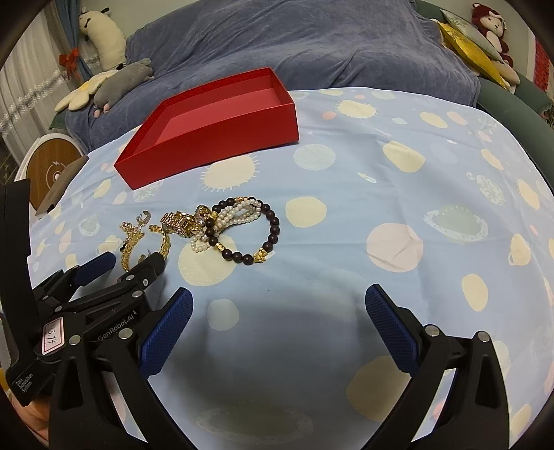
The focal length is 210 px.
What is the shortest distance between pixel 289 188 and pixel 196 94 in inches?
13.24

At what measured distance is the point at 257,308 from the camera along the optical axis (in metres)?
0.137

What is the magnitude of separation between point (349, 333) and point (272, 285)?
63 mm

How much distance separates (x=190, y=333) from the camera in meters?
0.130

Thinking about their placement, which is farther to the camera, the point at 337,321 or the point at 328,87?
the point at 328,87

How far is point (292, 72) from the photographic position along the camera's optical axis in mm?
642

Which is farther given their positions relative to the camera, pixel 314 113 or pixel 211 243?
pixel 314 113

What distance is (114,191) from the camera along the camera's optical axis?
0.260m

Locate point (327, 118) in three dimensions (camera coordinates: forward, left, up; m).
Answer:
(0.258, -0.067, 0.143)

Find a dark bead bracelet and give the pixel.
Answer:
[274,235]

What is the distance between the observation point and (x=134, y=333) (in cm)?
6.2

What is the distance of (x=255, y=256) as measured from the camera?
0.157m

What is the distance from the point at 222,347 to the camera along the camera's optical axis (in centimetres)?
12.3

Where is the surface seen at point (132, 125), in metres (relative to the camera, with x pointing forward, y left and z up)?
(0.777, 0.703, 0.483)

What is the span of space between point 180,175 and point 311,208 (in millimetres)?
169

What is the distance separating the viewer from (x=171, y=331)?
0.080 m

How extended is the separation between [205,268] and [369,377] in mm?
143

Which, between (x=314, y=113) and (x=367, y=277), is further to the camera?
(x=314, y=113)
